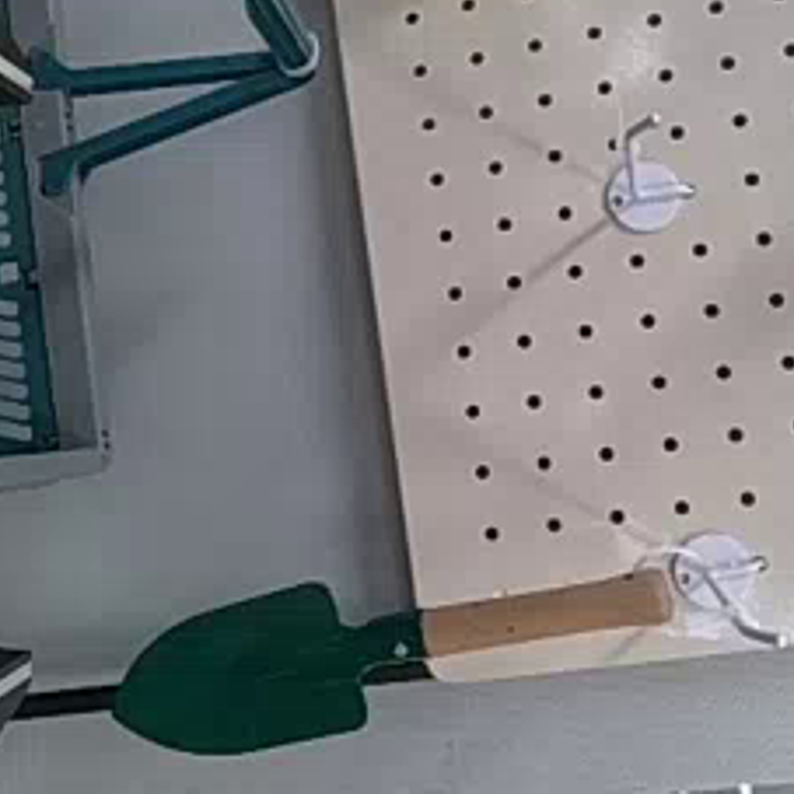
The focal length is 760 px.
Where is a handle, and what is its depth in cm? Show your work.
Location: (624, 603)
Edges: (424, 631), (670, 595)
Apparent span = √((670 − 424)² + (631 − 595)²) = 249 px
Real span ≈ 8.9 cm
Depth = focal length × real span / apparent span = 760 × 8.9 / 249 = 27.2 cm
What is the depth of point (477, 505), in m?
0.357
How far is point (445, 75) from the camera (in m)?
0.379
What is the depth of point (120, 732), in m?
0.400
